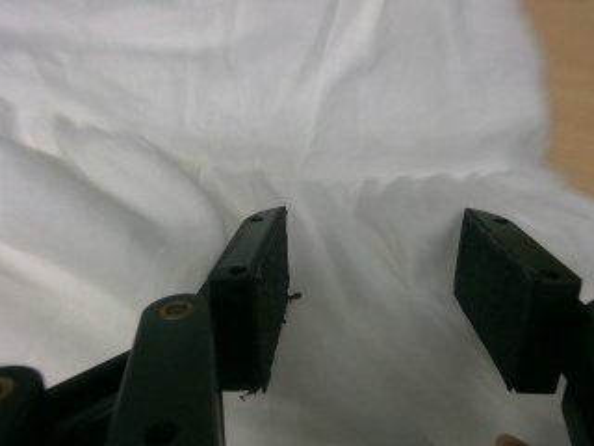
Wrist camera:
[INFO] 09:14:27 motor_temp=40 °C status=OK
> So how far away from us is the cloth at (x=219, y=140) in this picture, in m?
Around 0.173 metres.
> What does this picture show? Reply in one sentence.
A dark two-jawed gripper is held over a rumpled white cloth, with a bit of light brown surface visible in the top right corner.
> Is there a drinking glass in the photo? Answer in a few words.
No, there isn't.
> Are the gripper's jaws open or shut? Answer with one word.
Open
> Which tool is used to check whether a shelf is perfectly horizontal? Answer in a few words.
A spirit level
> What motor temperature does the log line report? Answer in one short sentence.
The log line reports a motor temperature of 40 °C.
